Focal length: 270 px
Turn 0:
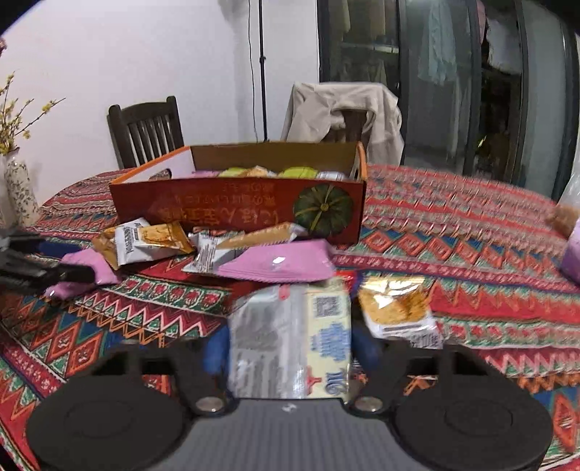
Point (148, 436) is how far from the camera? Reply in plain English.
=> It's about 4.0 centimeters away.
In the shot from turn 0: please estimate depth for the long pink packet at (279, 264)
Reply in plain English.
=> It's about 17.2 centimeters away.
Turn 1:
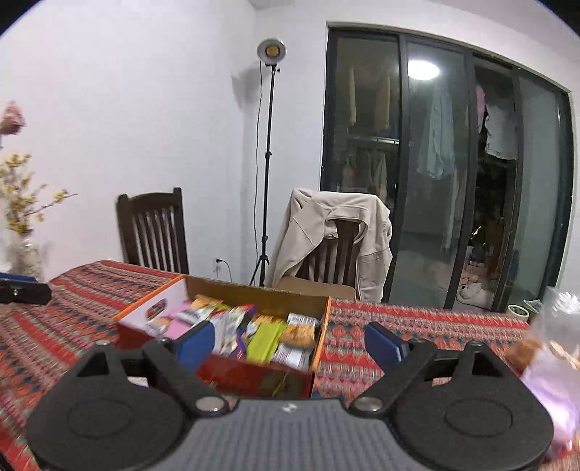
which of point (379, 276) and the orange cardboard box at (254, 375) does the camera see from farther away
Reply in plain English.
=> Probably point (379, 276).
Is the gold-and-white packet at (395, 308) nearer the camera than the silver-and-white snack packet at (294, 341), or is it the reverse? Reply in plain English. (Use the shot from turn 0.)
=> The silver-and-white snack packet is nearer the lens.
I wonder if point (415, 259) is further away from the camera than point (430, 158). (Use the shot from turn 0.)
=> no
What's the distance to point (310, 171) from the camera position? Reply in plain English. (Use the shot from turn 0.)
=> Around 38.4 centimeters.
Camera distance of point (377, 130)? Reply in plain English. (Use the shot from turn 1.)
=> I'd estimate 173.9 centimeters.
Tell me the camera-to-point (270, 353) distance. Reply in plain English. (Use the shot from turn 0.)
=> I'd estimate 12.5 centimeters.
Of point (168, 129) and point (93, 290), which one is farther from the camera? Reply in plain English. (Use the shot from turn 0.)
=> It's point (168, 129).
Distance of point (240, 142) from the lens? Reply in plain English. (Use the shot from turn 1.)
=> Estimated at 175.7 centimeters.
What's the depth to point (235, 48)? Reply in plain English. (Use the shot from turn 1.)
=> It's roughly 136.5 centimeters from the lens.
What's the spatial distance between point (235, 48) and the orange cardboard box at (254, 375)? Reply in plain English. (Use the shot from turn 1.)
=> It comes to 192.9 centimeters.
